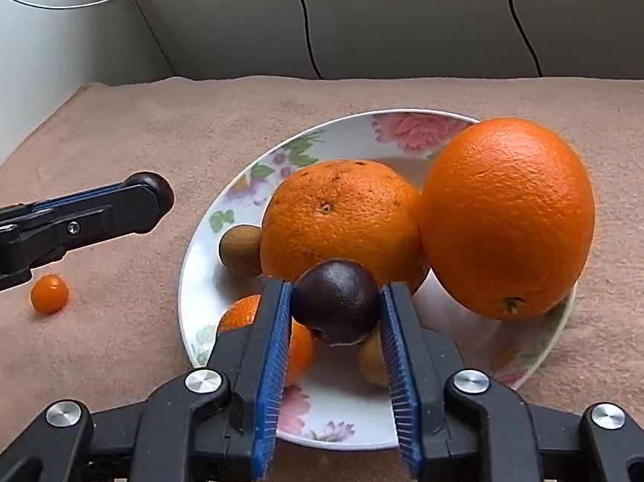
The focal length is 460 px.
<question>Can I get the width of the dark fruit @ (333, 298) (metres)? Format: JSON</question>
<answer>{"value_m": 0.023}</answer>
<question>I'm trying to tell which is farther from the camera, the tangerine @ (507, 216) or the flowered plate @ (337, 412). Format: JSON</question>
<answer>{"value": "flowered plate"}</answer>
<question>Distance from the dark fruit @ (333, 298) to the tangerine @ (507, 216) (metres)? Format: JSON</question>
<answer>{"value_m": 0.057}</answer>
